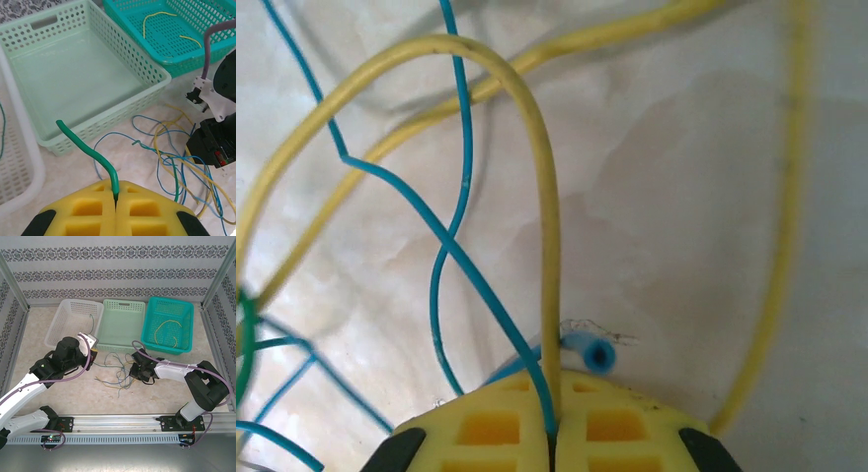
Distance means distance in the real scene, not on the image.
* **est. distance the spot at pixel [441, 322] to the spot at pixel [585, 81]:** 68 mm.
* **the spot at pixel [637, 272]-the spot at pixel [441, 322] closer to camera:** The spot at pixel [637, 272].
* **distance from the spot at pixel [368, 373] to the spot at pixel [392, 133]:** 74 mm.
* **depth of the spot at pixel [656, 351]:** 80 mm.
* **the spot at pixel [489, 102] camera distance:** 79 mm.
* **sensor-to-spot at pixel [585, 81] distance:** 71 mm.
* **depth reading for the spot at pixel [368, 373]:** 118 mm.
